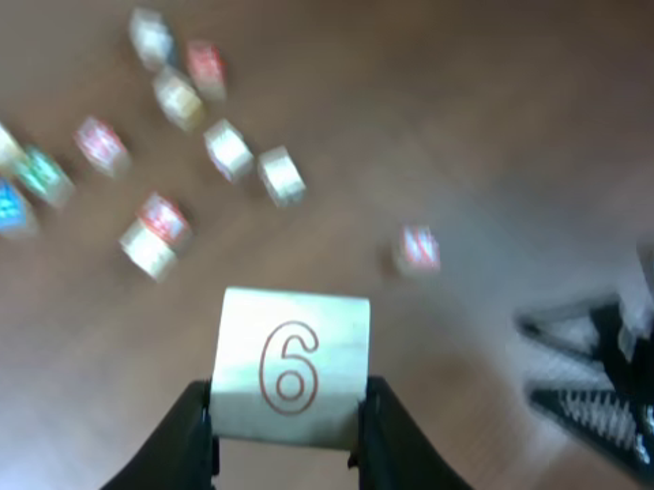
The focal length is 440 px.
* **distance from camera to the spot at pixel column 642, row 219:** 53.5 centimeters.
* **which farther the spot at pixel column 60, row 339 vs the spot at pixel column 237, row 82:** The spot at pixel column 237, row 82.
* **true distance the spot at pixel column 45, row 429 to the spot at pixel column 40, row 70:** 36.0 centimeters.
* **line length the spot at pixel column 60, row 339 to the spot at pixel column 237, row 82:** 32.7 centimeters.
